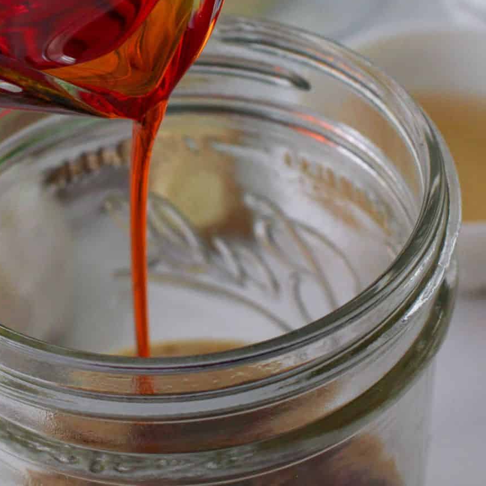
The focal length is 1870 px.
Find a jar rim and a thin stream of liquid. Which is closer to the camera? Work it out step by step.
Jar rim: pixel (300, 337), depth ≈ 22.6 cm
Thin stream of liquid: pixel (139, 217), depth ≈ 26.5 cm
Depths: 22.6 < 26.5
Answer: jar rim
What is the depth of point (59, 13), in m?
0.251
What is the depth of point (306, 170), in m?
0.291
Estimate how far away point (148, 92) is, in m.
0.255
